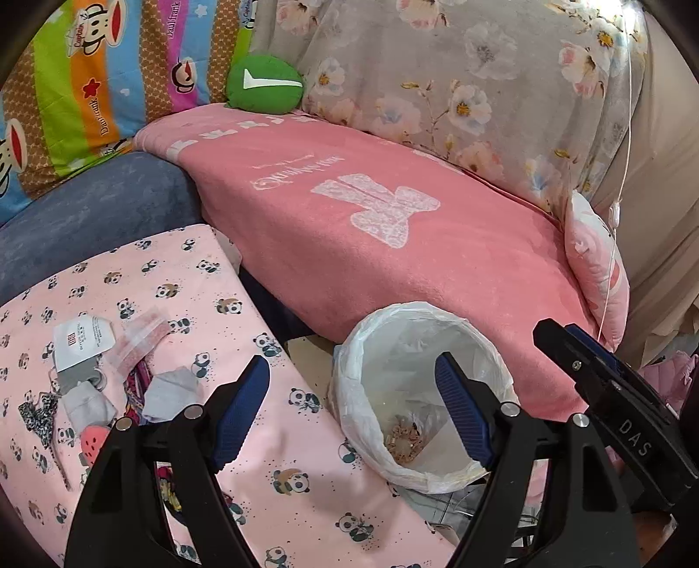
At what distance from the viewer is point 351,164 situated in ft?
2.152

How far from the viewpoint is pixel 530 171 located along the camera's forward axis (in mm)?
716

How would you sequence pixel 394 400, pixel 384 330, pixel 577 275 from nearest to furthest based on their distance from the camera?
1. pixel 384 330
2. pixel 394 400
3. pixel 577 275

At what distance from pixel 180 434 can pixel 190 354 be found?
25.0 centimetres

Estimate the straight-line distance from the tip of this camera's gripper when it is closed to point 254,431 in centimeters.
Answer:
18.1

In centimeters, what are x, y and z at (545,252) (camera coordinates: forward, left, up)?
(58.1, -52.5, 8.4)

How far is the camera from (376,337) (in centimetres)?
36.4

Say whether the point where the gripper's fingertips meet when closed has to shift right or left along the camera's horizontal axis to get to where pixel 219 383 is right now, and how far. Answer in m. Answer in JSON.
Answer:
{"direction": "left", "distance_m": 0.143}

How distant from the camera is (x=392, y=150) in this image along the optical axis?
83.0cm

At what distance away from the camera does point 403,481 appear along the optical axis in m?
0.209

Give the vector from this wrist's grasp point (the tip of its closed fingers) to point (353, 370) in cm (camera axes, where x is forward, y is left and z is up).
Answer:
(15.3, -0.4, -6.0)

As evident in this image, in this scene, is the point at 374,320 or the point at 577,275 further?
the point at 577,275

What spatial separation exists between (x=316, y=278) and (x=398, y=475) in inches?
14.19

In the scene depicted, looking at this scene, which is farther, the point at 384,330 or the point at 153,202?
the point at 153,202

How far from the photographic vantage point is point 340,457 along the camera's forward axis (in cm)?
23.2

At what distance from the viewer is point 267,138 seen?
0.692 metres

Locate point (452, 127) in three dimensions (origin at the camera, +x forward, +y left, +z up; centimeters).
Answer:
(78.6, -36.0, 55.1)

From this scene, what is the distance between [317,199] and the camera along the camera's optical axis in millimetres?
479

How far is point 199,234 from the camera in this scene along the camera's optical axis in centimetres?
42.1

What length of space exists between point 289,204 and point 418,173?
0.437 metres

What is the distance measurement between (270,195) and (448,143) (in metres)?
0.712

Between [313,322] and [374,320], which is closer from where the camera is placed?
[374,320]

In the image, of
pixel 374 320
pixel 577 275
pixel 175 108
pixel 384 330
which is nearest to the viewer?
pixel 374 320

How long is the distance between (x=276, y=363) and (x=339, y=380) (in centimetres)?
7.6

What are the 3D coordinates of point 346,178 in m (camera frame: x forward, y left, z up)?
(0.586, 0.010, 0.243)

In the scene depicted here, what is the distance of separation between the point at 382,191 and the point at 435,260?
9.02 inches

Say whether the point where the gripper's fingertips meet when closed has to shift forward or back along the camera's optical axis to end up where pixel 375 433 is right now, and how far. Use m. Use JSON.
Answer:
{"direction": "forward", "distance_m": 0.109}
